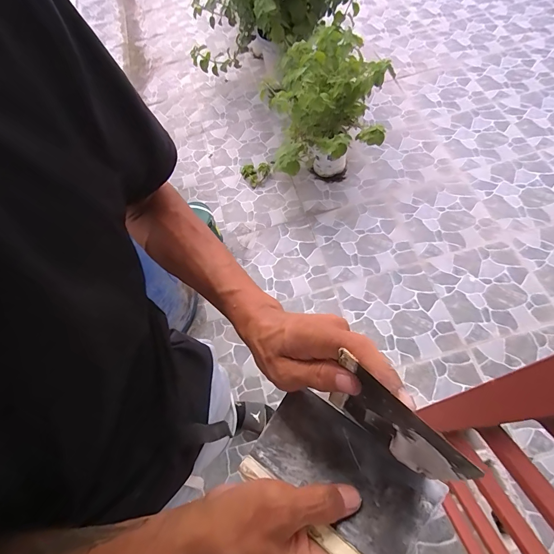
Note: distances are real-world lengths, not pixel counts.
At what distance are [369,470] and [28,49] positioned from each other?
0.354 meters

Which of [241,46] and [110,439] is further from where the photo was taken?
[241,46]

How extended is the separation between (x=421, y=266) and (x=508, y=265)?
349 millimetres

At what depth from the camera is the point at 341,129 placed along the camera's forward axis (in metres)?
1.413

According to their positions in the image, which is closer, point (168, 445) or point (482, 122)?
point (168, 445)

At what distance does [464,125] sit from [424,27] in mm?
721

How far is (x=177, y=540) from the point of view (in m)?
0.224

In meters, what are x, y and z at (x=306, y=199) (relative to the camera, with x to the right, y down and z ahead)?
(0.139, -0.369, 1.620)

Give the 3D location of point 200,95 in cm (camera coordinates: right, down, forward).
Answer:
(-43.9, -104.6, 196.4)

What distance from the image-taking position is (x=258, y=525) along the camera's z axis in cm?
21.3

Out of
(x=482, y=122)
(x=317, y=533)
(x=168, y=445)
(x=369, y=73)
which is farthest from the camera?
(x=482, y=122)

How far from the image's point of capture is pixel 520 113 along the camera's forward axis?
173.4 centimetres

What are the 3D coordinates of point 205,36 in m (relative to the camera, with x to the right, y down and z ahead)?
(-0.434, -1.457, 2.062)

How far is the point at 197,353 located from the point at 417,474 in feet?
1.047

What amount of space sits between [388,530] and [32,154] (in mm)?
324

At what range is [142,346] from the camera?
0.320 metres

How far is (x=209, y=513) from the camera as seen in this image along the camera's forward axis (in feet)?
0.748

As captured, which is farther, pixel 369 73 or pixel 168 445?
pixel 369 73

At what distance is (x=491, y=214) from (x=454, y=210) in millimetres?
154

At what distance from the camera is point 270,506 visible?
21.6 cm

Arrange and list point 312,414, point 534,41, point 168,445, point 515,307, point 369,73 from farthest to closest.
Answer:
point 534,41 → point 515,307 → point 369,73 → point 168,445 → point 312,414

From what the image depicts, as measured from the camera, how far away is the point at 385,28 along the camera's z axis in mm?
1926

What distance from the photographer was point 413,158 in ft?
5.406
